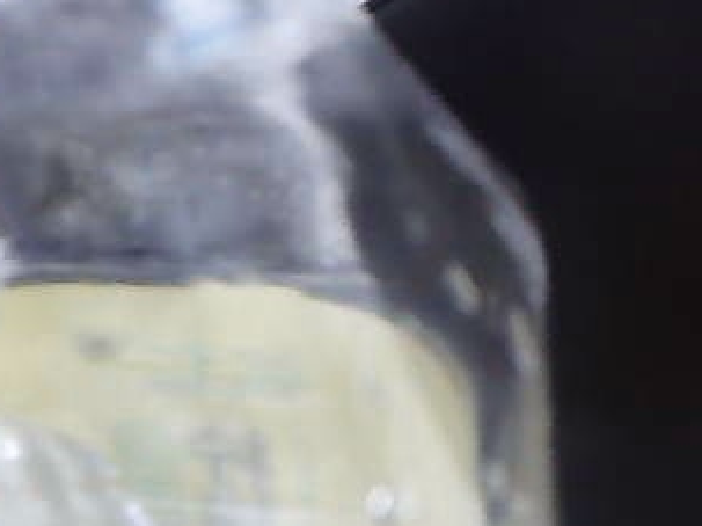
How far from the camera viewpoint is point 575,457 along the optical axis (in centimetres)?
24.1

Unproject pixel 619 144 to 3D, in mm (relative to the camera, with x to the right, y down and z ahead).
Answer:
(56, -24, 229)

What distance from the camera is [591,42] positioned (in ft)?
0.76

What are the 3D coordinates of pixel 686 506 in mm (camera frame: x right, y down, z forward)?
(72, 53, 230)

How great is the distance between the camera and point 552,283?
0.24 m

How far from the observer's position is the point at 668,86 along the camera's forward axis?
8.79 inches

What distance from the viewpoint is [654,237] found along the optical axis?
0.23 m

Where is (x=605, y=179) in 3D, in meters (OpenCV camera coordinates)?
(0.054, -0.017, 0.231)

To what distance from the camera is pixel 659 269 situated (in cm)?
22.8

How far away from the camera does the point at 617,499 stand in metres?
0.24

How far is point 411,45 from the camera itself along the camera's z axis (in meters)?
0.25

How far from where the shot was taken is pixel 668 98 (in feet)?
0.73
